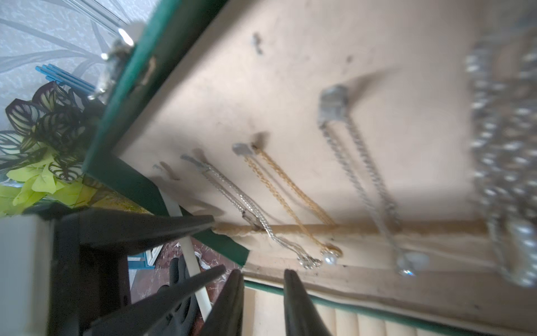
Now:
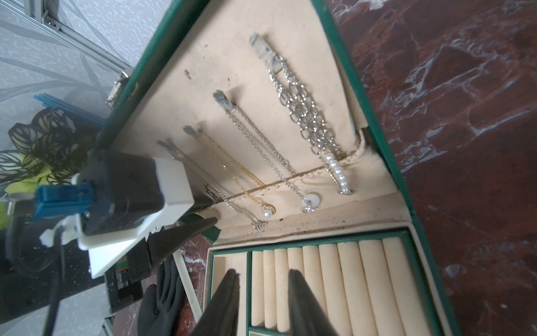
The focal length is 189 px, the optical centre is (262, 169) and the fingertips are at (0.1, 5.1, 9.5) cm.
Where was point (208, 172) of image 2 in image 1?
[250, 197]
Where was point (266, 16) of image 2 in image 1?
out of view
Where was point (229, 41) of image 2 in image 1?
out of view
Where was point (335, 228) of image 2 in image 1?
[459, 315]
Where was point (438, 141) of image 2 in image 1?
out of view
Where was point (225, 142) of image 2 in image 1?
[295, 166]
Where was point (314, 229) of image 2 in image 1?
[414, 302]
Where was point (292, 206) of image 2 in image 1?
[375, 258]
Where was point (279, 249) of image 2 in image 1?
[345, 311]
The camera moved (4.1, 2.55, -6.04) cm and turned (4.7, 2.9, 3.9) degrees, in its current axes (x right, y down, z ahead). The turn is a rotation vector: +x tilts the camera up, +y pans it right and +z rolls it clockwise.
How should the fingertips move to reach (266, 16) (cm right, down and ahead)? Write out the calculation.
Match in image 1: out of view, so can't triangulate
Estimated depth ≈ 8.5 cm
Right of the camera ≈ 0.2 cm
Down from the camera ≈ -6.5 cm
Offset = (right, down, depth) − fingertips = (0.2, -6.5, 8.5) − (0.1, 5.1, 9.5) = (0.1, -11.6, -1.0) cm
Between the fingers? no
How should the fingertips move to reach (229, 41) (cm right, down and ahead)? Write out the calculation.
Match in image 1: out of view, so can't triangulate
Estimated depth ≈ 9.8 cm
Right of the camera ≈ -1.7 cm
Down from the camera ≈ -6.2 cm
Offset = (right, down, depth) − fingertips = (-1.7, -6.2, 9.8) − (0.1, 5.1, 9.5) = (-1.8, -11.3, 0.3) cm
Between the fingers? no
